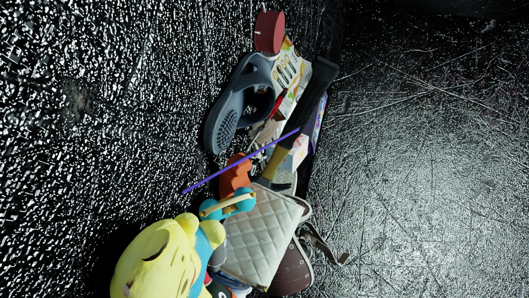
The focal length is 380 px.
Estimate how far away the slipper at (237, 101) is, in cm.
68.0
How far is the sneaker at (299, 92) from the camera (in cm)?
104.2
